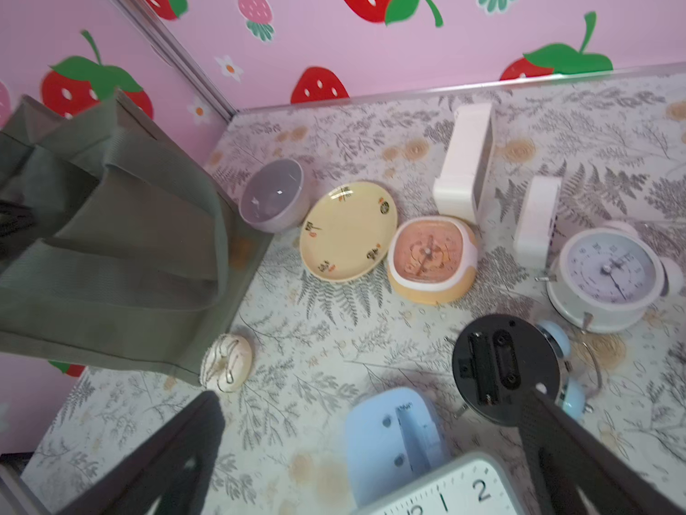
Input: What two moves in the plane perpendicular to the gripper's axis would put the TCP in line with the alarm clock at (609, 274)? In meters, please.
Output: Move the gripper 0.209 metres to the right and 0.062 metres down.
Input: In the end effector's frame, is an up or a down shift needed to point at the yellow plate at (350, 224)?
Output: Move down.
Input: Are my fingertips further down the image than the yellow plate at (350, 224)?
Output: Yes.
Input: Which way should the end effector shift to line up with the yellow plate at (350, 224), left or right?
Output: Left for the yellow plate.
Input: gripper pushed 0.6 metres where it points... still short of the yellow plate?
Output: no
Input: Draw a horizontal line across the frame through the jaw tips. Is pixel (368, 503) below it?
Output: Yes.
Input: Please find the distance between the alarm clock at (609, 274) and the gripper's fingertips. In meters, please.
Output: My estimate: 0.275 metres.
